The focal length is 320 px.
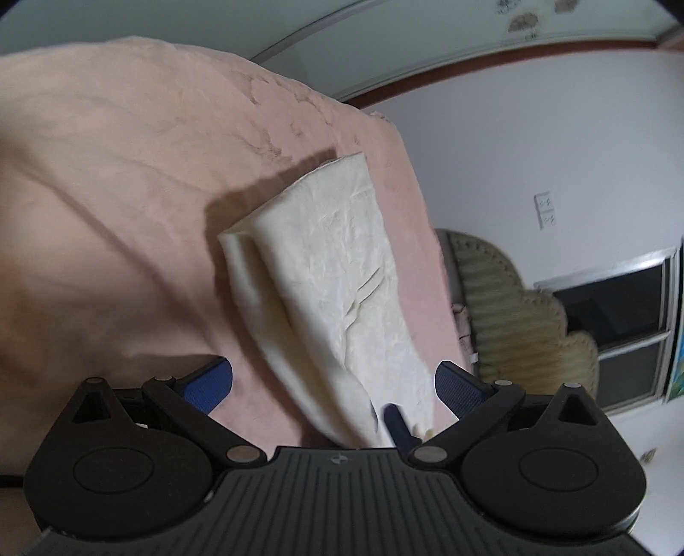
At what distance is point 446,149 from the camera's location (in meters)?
1.42

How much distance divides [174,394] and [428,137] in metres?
1.63

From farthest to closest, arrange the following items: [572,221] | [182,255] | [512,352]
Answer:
[512,352]
[572,221]
[182,255]

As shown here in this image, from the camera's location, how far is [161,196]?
0.383ft

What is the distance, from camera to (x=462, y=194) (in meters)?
1.47

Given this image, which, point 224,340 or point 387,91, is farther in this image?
point 387,91

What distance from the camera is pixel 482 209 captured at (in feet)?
4.78

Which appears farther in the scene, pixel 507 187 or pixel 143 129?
pixel 507 187

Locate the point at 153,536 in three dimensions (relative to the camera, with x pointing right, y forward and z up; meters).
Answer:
(-0.031, 0.035, -0.042)

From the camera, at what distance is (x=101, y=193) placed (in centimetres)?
9.3

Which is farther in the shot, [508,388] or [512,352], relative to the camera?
[512,352]

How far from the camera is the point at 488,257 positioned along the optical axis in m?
1.48

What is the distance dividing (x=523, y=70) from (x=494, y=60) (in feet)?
0.53

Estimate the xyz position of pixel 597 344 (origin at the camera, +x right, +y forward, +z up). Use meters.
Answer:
(1.637, 1.508, -0.346)

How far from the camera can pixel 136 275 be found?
107 mm

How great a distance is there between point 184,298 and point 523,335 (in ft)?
5.95

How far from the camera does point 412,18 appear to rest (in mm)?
701

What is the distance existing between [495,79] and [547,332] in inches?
53.68

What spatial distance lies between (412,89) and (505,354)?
1.51 m

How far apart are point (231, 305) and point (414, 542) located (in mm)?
130

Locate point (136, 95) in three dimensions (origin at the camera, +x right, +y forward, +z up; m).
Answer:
(-0.089, 0.102, 0.086)

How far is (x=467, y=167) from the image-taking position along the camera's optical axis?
1.41 metres

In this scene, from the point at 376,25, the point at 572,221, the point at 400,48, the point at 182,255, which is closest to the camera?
the point at 182,255
